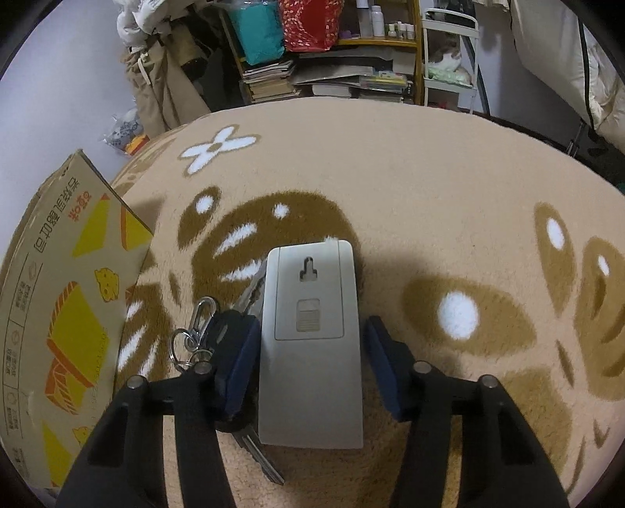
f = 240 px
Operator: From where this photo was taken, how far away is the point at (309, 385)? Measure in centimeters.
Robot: About 9.6 centimeters
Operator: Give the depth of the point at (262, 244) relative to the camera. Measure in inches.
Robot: About 6.1 inches
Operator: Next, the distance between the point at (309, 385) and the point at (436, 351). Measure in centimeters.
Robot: About 6.6 centimeters
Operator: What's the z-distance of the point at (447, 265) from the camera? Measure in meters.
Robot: About 0.127 meters
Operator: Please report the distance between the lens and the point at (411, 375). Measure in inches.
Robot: About 2.8 inches
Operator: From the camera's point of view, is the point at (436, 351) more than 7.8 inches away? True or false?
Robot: False
